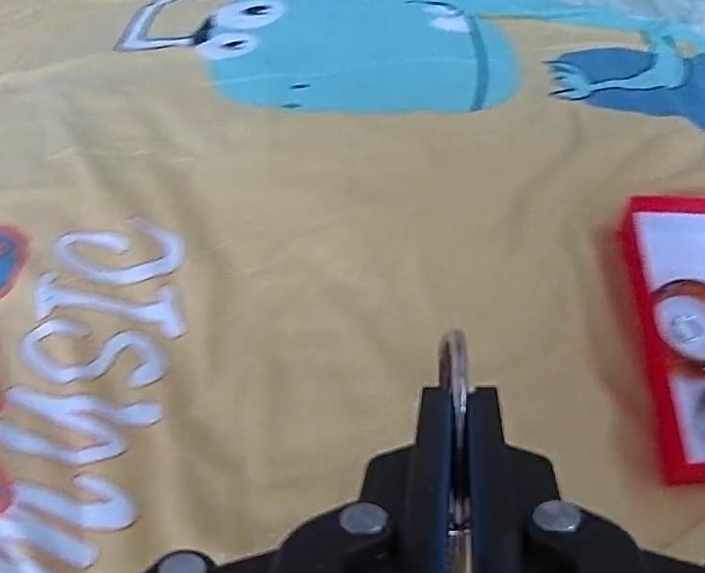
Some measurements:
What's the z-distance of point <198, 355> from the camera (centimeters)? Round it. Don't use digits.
Thirty-six centimetres.
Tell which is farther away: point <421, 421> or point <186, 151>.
Point <186, 151>.
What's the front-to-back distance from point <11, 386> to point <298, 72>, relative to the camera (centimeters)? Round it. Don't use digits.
Twenty-one centimetres.
